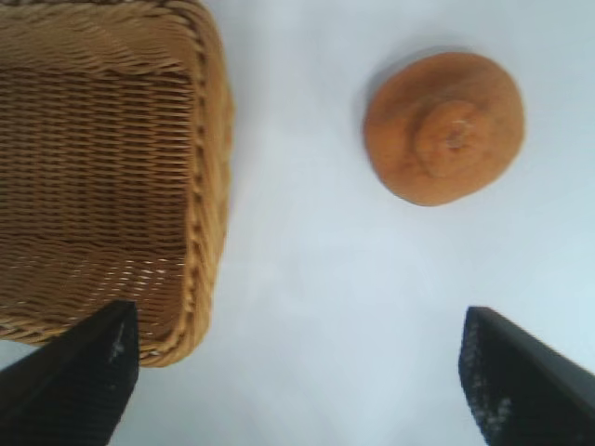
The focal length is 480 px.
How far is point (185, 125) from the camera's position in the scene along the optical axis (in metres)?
0.31

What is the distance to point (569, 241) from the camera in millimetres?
285

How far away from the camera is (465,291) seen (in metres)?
0.30

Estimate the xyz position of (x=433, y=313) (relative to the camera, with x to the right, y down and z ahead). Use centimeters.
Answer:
(8.6, 6.6, 31.1)

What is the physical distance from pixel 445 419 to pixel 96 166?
289 mm

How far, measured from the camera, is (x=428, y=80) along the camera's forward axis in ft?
0.89

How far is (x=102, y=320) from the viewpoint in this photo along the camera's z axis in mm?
104

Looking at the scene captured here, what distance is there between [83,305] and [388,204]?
0.19 m

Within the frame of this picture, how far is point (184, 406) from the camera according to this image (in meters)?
0.36

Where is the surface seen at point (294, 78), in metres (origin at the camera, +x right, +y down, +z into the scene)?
(-0.004, -0.083, 0.296)

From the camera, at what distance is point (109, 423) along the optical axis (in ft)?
0.35

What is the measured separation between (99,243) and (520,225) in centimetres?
27.7

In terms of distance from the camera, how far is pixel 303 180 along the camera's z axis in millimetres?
311

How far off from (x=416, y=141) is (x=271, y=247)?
0.12 m

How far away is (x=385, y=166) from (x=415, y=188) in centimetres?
2.2

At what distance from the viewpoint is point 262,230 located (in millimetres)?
324

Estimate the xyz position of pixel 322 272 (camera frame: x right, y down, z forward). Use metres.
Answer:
(0.015, 0.041, 0.322)

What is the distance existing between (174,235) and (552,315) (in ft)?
0.80
